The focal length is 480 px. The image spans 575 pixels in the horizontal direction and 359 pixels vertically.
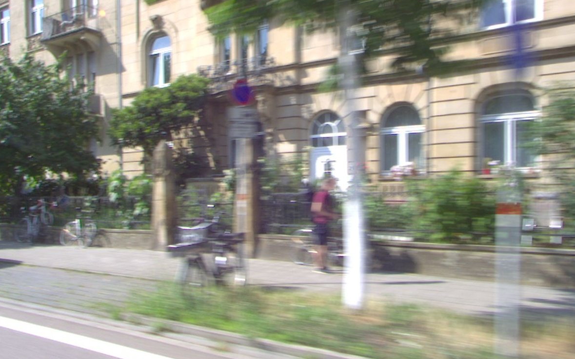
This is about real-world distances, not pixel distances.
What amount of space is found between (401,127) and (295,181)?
18.0 ft

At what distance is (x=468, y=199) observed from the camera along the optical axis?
7890mm

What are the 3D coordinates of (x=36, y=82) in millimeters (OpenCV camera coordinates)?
(-7771, -2906, 14919)

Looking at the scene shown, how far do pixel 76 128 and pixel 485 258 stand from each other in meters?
14.7

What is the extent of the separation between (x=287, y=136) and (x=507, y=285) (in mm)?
10080

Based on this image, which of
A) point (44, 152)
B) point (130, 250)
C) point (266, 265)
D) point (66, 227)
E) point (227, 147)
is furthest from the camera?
point (227, 147)

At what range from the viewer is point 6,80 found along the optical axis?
1529 cm

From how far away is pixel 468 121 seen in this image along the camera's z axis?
43.5 feet

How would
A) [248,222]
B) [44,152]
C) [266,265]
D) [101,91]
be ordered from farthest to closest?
1. [101,91]
2. [44,152]
3. [248,222]
4. [266,265]

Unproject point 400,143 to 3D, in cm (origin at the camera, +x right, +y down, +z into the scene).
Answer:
(346, -106, 1466)

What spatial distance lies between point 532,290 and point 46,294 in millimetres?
7304

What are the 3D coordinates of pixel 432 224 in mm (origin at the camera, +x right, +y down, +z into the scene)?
(2531, 761, 8348)

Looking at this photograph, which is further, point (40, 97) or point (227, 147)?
point (227, 147)

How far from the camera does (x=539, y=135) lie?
7464mm

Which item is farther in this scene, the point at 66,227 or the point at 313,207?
the point at 66,227

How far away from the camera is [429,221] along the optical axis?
8260 mm

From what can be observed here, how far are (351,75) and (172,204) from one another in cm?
739

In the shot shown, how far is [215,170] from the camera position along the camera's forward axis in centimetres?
1782

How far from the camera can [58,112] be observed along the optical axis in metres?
15.3

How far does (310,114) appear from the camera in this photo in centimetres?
1606

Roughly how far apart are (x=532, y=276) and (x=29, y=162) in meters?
13.8

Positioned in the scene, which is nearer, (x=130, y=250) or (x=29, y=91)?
(x=130, y=250)

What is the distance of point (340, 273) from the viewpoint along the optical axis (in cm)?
838
